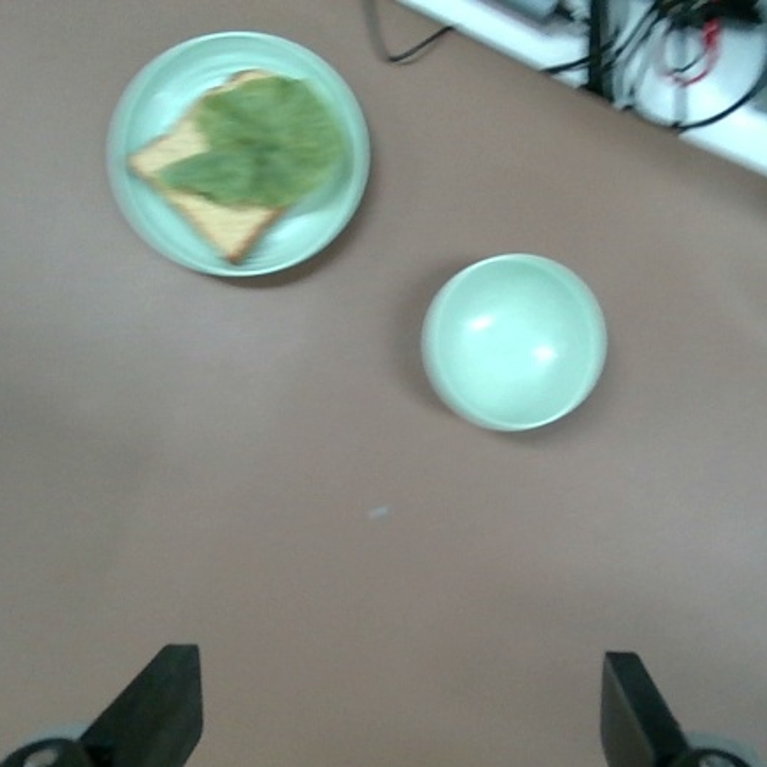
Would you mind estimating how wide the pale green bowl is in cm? roughly 14.3 cm
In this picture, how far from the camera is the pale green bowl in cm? roughly 56.5 cm
